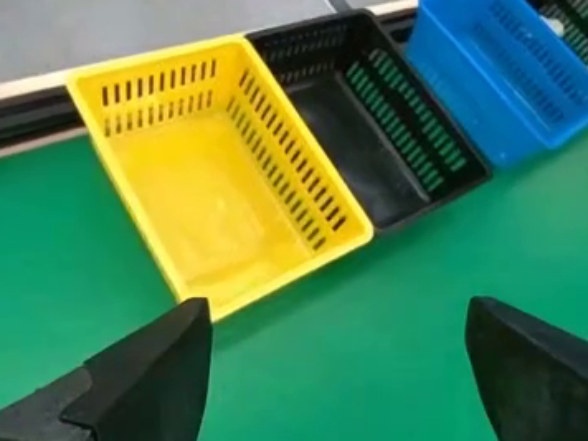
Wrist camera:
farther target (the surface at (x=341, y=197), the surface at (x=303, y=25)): surface at (x=303, y=25)
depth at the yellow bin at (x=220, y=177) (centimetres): 34
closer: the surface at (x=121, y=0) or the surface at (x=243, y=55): surface at (x=243, y=55)
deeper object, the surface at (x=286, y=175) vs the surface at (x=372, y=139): surface at (x=372, y=139)
